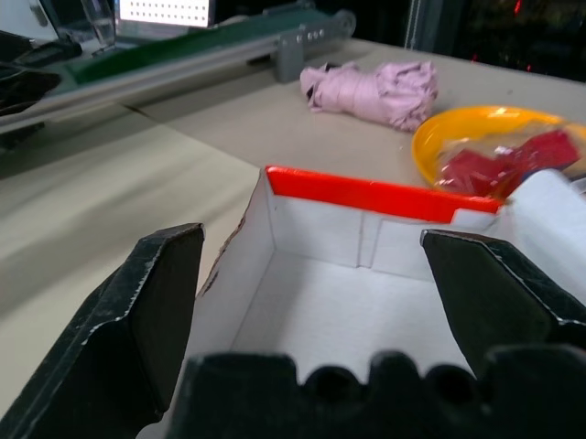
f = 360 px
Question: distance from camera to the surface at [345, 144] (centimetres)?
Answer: 40.7 centimetres.

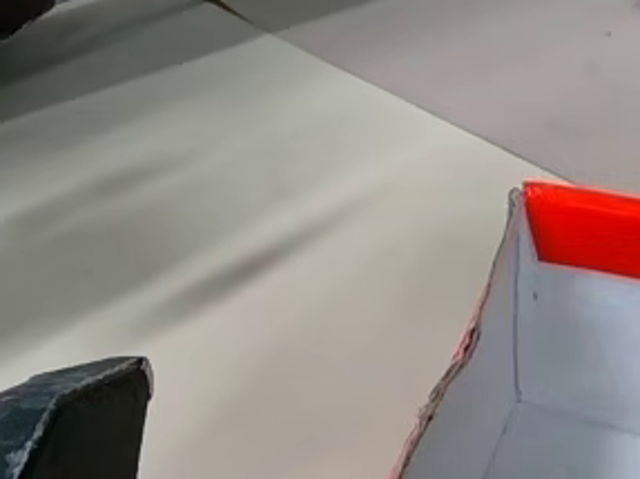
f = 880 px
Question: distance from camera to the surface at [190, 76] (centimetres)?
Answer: 44.7 centimetres.

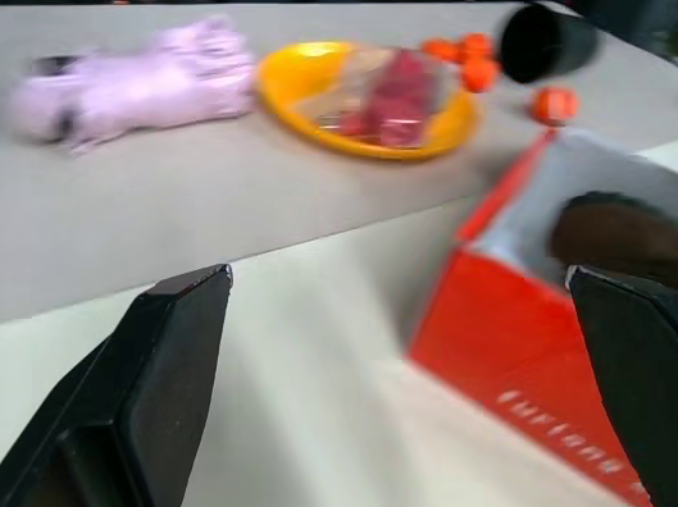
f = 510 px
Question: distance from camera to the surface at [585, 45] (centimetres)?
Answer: 51.7 centimetres.

